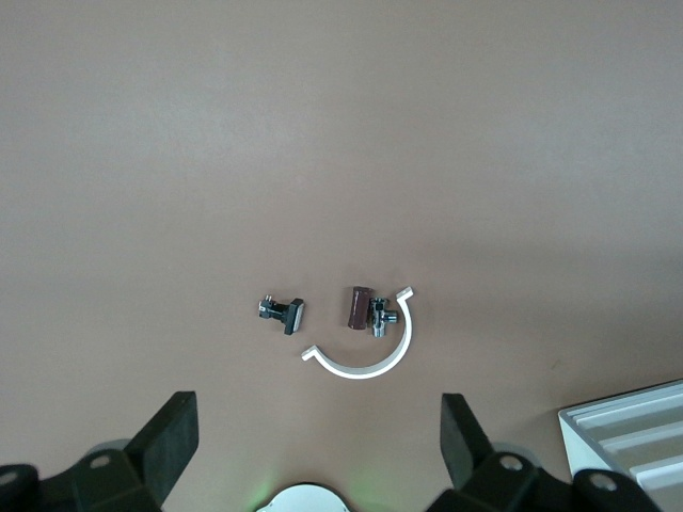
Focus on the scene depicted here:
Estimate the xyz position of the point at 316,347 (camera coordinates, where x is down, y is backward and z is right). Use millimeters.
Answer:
(138, -657, -45)

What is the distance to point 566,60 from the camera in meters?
0.575

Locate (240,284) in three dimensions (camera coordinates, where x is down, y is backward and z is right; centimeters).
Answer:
(3.7, -64.0, -16.1)

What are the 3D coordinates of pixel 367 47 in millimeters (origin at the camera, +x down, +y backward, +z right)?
(-297, -574, 32)

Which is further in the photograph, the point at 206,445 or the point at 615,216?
the point at 206,445

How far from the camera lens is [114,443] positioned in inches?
25.78

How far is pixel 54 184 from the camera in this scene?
61.2cm

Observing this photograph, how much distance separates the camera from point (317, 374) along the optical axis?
0.666 meters

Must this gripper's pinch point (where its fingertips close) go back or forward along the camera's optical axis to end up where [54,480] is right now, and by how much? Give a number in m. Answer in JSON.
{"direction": "back", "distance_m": 0.059}

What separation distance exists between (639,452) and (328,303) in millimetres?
485

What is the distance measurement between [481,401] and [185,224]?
0.547m

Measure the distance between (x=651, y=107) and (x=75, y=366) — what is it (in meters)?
0.964

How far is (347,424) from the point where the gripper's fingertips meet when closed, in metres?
0.558

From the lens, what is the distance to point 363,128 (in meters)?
0.594

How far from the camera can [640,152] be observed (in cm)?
59.8

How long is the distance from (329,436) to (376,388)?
0.116m

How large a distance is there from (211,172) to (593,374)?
680 mm

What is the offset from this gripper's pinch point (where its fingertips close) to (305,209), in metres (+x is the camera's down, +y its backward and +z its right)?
(-0.138, -0.453, -0.048)

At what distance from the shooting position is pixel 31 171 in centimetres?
60.8

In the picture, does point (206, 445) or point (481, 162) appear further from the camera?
point (206, 445)

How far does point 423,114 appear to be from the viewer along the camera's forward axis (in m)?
0.590

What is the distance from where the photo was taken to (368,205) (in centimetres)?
61.5

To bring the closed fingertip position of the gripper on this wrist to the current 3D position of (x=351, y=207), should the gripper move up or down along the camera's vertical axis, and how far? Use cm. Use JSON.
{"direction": "up", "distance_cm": 14.1}

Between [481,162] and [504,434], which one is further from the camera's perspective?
[504,434]

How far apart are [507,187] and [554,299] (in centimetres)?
19.2
